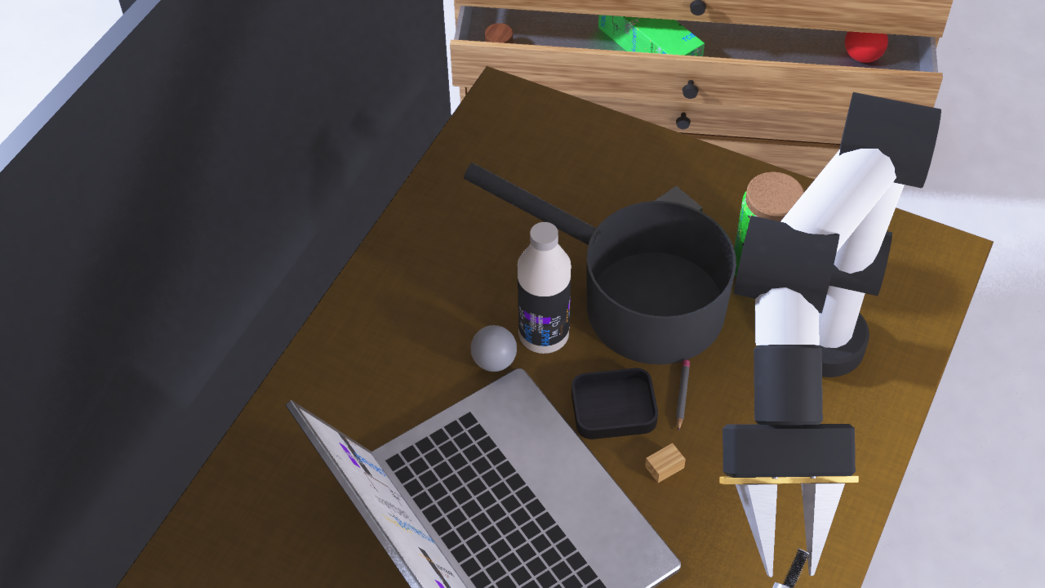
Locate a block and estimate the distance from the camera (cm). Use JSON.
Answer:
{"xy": [664, 462], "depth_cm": 158.2}

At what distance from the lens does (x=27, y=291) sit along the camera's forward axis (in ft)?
4.29

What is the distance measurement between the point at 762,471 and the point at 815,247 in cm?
19.4

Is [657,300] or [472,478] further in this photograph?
[657,300]

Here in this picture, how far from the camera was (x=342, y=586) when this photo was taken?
1.52 metres

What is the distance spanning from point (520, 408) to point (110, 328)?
456mm

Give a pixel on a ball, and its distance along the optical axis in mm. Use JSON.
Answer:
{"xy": [493, 348], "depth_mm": 1638}

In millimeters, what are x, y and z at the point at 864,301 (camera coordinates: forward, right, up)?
(1731, 408, -9)

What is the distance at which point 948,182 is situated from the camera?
2.88 metres

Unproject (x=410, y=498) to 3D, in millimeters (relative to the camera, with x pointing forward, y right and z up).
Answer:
(1567, -121, -221)

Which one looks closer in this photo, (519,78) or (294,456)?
(294,456)

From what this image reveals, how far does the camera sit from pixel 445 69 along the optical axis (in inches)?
79.79

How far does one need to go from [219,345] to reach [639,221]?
0.52m

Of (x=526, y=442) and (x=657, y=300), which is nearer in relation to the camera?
(x=526, y=442)

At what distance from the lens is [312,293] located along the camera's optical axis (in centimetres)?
188.4

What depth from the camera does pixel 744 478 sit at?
1.23m

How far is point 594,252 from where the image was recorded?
1699 millimetres

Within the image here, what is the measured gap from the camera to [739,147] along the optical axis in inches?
110.35

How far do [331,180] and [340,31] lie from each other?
206mm
